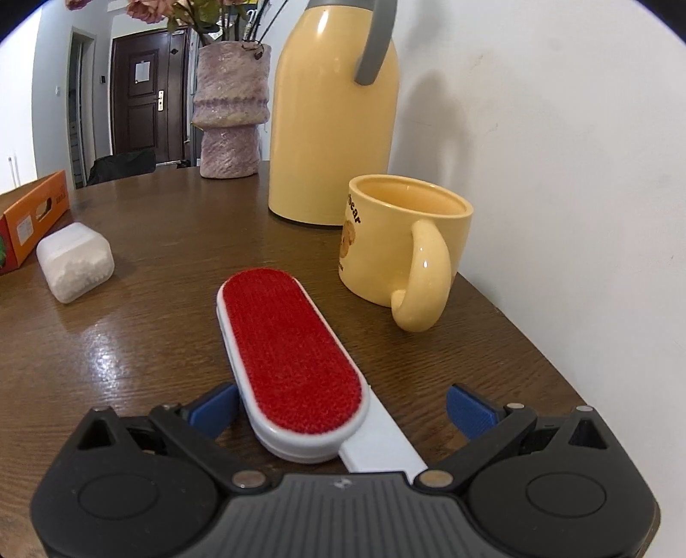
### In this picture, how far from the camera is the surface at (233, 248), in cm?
about 28.8 centimeters

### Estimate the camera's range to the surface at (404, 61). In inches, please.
about 15.0 inches

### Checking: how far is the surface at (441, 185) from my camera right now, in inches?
about 15.1 inches

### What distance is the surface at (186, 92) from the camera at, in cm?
about 328.3 centimeters

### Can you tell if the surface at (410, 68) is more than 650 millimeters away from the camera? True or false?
false

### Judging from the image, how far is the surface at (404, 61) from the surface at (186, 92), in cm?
about 454.3 centimeters

